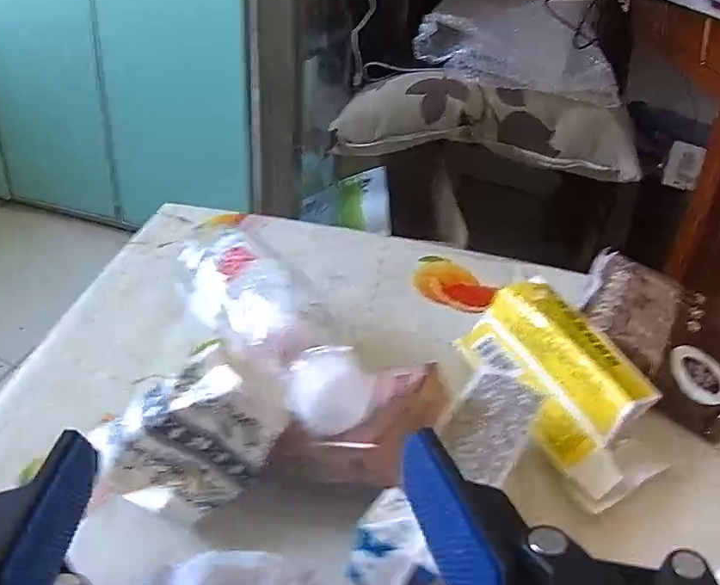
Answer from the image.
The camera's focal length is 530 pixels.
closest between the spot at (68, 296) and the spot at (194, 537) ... The spot at (194, 537)
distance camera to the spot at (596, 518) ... 9.8in
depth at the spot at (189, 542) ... 8.5in
